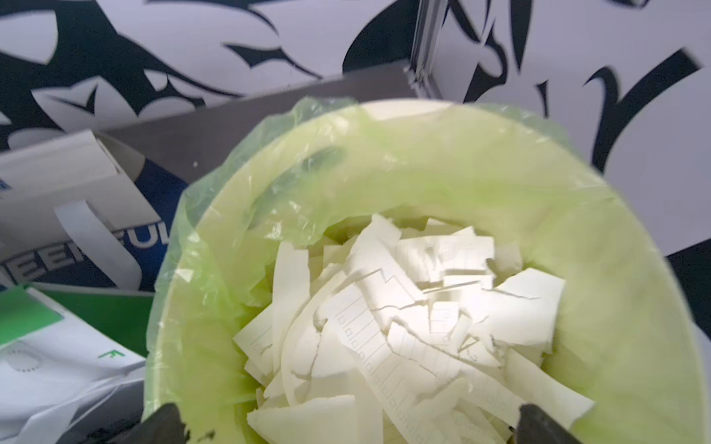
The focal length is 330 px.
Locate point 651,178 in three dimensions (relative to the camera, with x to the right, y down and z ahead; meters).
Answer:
(0.262, -0.036, 0.293)

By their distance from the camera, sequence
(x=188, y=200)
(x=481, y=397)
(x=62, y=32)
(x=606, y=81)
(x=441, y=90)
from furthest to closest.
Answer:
(x=441, y=90)
(x=62, y=32)
(x=606, y=81)
(x=481, y=397)
(x=188, y=200)

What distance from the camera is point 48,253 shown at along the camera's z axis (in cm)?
28.3

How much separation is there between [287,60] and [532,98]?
0.393 m

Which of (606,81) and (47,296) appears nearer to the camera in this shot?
(47,296)

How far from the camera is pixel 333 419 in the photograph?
0.213 meters

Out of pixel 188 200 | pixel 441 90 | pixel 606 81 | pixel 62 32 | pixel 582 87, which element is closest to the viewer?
pixel 188 200

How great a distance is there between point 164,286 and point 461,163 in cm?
17.6

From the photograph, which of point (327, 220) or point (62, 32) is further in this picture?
point (62, 32)

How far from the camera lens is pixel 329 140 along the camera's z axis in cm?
19.2

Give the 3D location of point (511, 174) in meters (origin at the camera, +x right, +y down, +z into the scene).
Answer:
(0.096, -0.027, 0.205)

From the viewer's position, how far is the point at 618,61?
0.308m

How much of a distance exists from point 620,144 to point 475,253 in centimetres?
19.1

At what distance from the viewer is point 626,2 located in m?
0.290

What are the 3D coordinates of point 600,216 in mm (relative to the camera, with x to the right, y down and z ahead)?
(143, -3, 193)

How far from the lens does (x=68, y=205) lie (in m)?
0.260

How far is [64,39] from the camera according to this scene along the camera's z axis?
1.546 ft

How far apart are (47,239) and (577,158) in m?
0.385

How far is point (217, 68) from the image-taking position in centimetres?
56.0

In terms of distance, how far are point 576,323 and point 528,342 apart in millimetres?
34

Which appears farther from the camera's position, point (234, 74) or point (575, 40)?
point (234, 74)

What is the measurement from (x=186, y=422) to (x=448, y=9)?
62.1cm

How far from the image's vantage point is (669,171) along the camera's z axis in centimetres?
27.9
